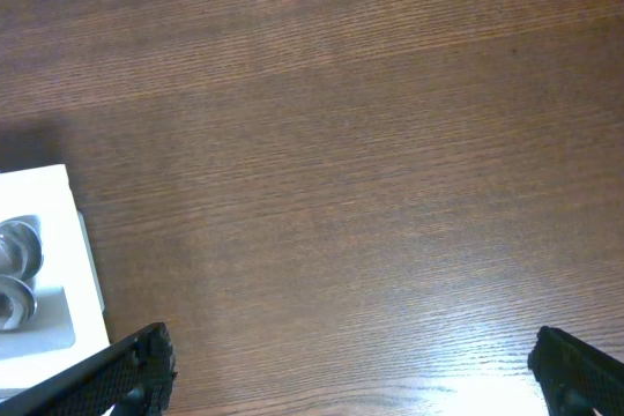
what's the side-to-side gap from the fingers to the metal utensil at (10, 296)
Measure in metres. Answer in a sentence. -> Compared with the fingertips, the metal utensil at (10, 296) sits off to the side by 0.229 m left.
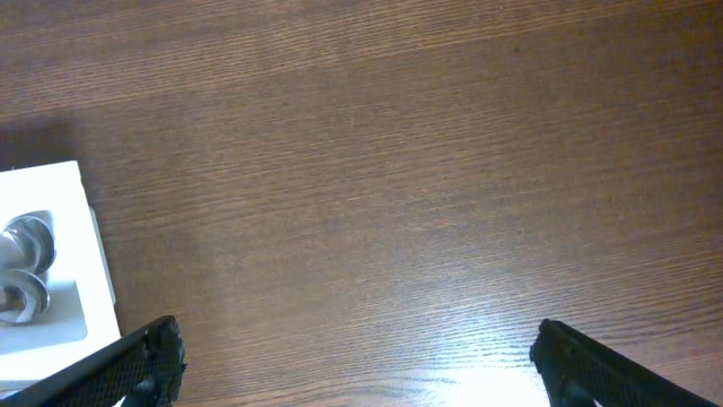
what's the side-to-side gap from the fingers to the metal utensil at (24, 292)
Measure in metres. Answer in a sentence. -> Compared with the fingertips, the metal utensil at (24, 292) sits off to the side by 0.229 m left.
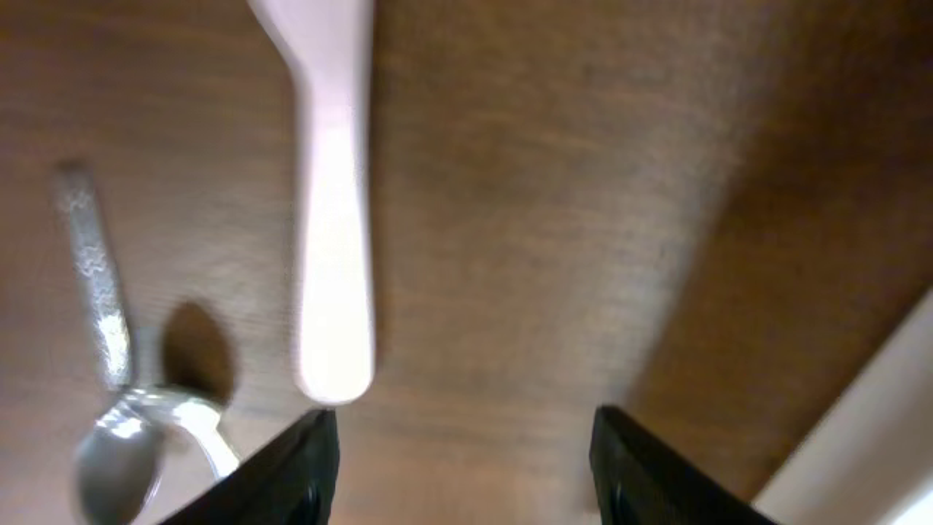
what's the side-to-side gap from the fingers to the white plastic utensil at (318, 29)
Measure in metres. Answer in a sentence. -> Compared with the fingertips, the white plastic utensil at (318, 29) sits off to the side by 0.030 m left.
